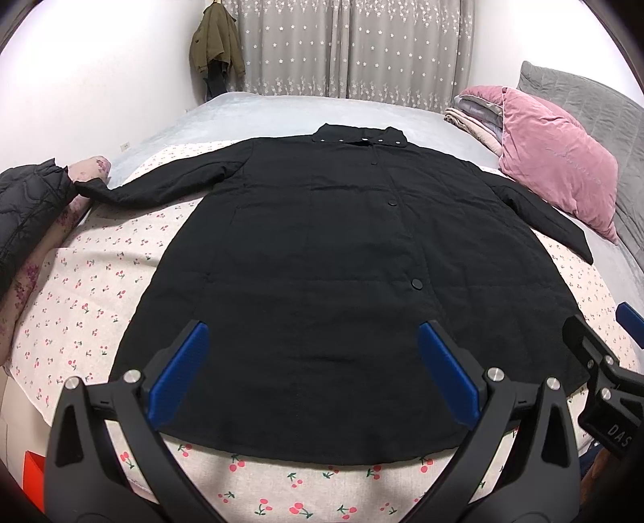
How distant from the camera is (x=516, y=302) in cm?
21.2

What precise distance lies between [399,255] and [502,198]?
332 mm

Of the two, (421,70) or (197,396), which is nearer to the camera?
(197,396)

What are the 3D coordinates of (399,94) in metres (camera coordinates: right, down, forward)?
(0.853, -1.579, 1.962)

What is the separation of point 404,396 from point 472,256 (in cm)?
19.6

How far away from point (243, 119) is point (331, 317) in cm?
90.0

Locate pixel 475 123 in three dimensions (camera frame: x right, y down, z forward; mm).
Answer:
(783, -632, 872)

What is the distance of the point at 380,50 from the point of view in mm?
1673

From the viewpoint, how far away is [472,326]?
0.196 m

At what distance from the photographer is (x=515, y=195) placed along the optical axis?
36.9 centimetres

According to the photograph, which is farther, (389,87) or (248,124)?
(389,87)

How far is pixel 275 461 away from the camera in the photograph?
14.0 cm

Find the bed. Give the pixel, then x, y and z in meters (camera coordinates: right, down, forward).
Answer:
(282, 109), at (-0.133, -0.649, 0.963)

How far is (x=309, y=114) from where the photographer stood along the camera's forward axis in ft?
2.892

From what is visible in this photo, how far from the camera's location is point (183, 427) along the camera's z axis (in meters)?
0.138

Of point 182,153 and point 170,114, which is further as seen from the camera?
point 170,114

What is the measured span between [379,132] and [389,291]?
20.09 inches

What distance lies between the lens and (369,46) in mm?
1655
